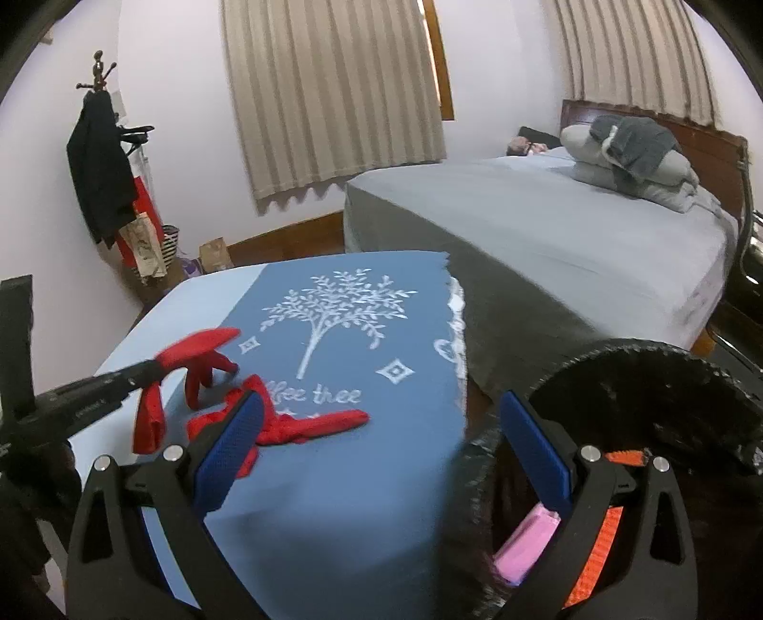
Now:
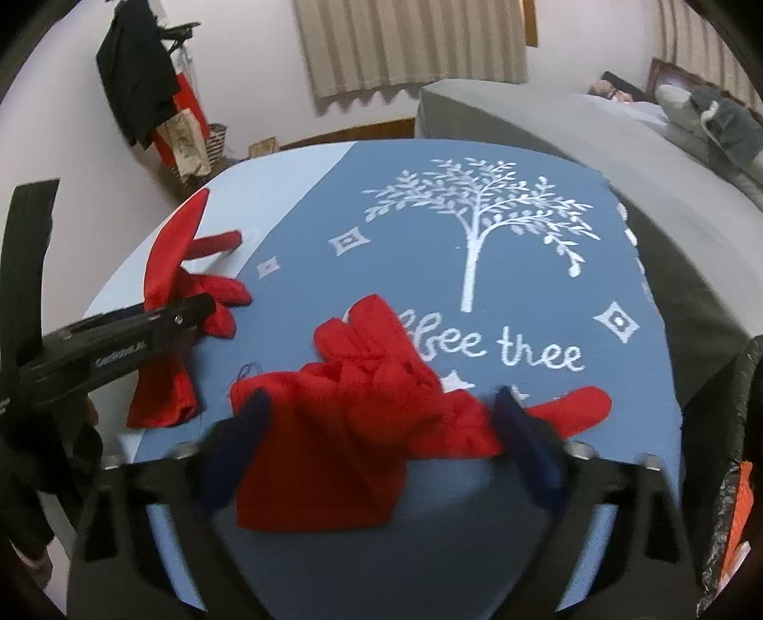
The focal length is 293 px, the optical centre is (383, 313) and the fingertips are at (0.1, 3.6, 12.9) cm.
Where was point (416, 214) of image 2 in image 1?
[289, 323]
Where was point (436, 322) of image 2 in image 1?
[283, 385]
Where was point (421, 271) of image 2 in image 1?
[282, 359]
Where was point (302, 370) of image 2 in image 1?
[212, 412]
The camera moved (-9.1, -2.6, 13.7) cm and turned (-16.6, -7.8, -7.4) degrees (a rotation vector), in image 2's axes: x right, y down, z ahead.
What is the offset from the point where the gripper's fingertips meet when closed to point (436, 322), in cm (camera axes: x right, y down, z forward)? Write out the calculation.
Same point in image 1: (283, 385)
Lens distortion: too large to triangulate
Depth by eye: about 15.5 cm
Right of the camera = (x - centre x) * depth / focal length = (436 - 383) * 15.5 / 293 = 2.8 cm
Down from the camera = (y - centre y) * depth / focal length = (322 - 313) * 15.5 / 293 = 0.5 cm
From the fingertips = (right, down, depth) - fingertips = (2.8, 0.5, 15.5) - (0.1, 3.6, 12.9) = (2.7, -3.1, 2.6) cm
If I closed now, would that point be between the fingertips? no
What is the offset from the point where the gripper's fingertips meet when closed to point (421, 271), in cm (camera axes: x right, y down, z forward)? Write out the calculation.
Same point in image 1: (282, 359)
Lens distortion: too large to triangulate
Depth by eye: about 18.0 cm
Right of the camera = (x - centre x) * depth / focal length = (421 - 383) * 18.0 / 293 = 2.3 cm
Down from the camera = (y - centre y) * depth / focal length = (271 - 313) * 18.0 / 293 = -2.6 cm
From the fingertips = (right, down, depth) - fingertips = (2.3, -2.6, 18.0) - (0.1, 3.6, 12.9) = (2.2, -6.2, 5.1) cm
If I closed now, would that point be between the fingertips? no
